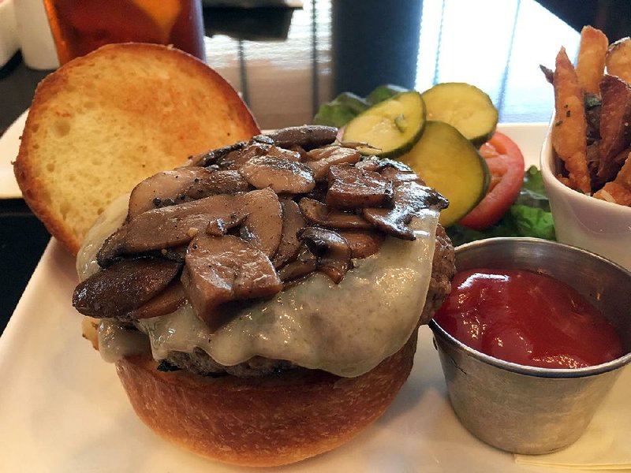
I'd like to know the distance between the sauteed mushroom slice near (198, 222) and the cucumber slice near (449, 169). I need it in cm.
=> 15.2 cm
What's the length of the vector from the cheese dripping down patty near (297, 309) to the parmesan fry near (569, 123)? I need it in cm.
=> 14.8 cm
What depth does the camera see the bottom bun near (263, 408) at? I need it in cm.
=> 26.6 cm
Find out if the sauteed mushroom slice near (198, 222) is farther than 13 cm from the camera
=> Yes
